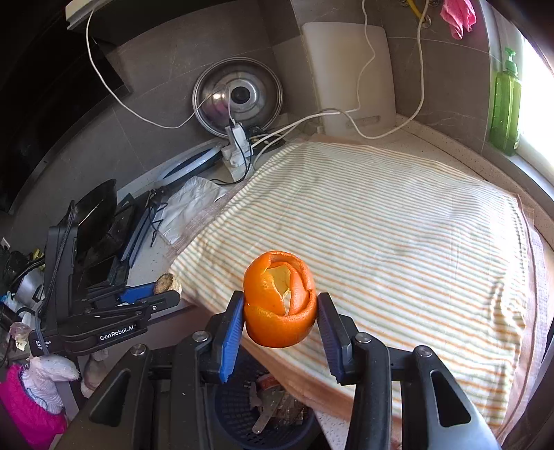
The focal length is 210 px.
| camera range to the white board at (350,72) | 41.9 centimetres |
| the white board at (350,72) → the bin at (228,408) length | 95.6 centimetres |
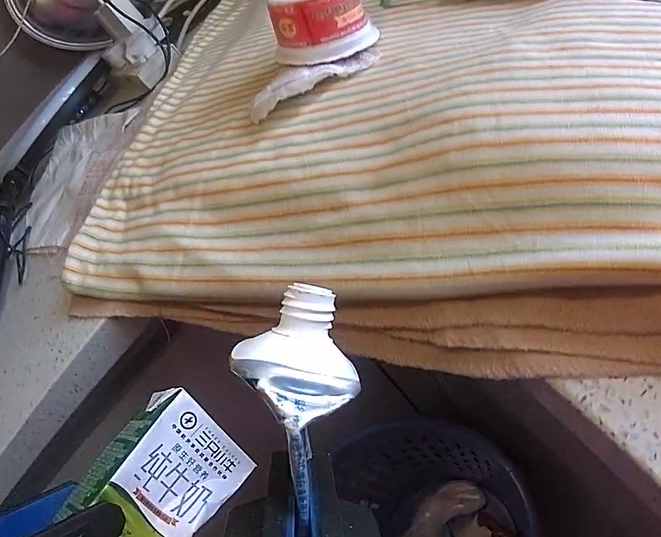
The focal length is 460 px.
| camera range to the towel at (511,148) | 16.7 centimetres |
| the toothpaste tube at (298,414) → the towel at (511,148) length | 13.2 centimetres |
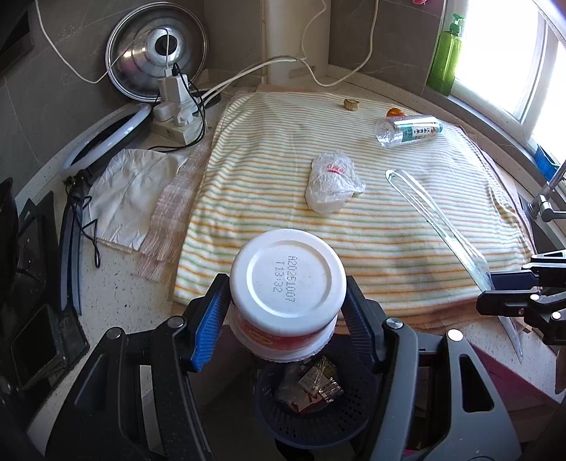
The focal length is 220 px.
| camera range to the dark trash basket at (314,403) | 47.7 centimetres |
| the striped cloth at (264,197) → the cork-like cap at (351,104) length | 31.7 centimetres |
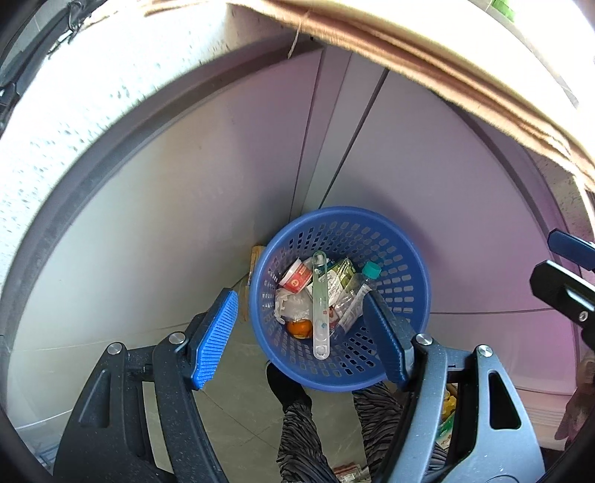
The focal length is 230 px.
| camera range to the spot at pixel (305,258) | 48.4 centimetres |
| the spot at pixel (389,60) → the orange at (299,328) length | 46.0 centimetres |
